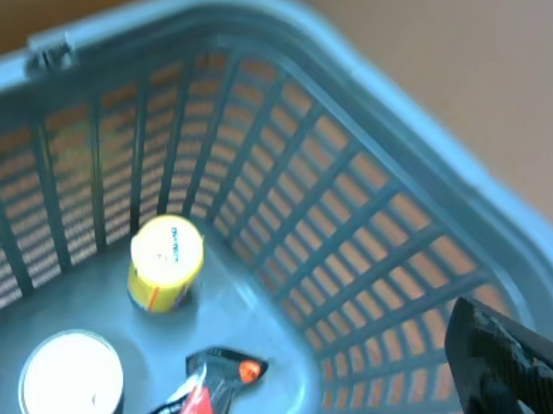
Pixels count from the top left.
Which way should the gripper move sideways to bump into the yellow canister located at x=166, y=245, right or left, from the camera's view?
A: right
B: left
B
If x were measured leftward from the right edge, which of the yellow canister and the image centre would have the higher x, the centre or the object?
A: the object
B: the centre
A
